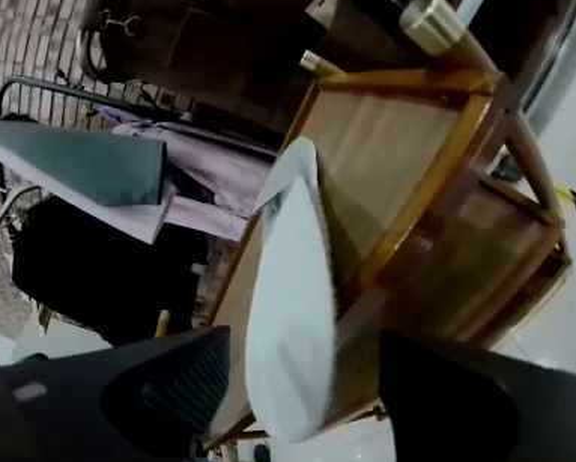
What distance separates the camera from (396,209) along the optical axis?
0.12 meters

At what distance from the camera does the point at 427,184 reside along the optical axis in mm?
89

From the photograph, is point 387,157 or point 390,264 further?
point 387,157

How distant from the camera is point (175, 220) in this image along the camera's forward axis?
1.837 feet

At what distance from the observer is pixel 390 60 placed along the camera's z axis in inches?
12.08

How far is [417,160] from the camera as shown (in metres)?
0.11

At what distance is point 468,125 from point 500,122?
0.56 inches

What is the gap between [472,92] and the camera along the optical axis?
7.0cm

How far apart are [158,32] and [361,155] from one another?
378 mm

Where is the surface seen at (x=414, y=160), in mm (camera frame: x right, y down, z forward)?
(70, -39, 112)

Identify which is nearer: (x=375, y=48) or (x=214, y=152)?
(x=375, y=48)

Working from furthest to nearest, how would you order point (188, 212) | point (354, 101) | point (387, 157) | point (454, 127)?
point (188, 212), point (354, 101), point (387, 157), point (454, 127)

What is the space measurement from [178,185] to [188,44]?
0.33 m

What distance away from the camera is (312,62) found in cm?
25.1

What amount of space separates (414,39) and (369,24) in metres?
0.32

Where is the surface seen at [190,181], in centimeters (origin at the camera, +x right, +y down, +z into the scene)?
(-23.9, -11.9, 52.6)

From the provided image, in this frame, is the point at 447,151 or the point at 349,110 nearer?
the point at 447,151

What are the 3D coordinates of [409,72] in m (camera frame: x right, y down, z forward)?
(0.074, -0.097, 0.110)

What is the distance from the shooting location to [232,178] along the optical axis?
0.46 meters

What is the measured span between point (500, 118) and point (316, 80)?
277 mm

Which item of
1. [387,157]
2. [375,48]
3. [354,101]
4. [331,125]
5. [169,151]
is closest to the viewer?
[387,157]

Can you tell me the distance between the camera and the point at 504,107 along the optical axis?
0.205 feet

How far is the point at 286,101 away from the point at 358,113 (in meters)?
0.23
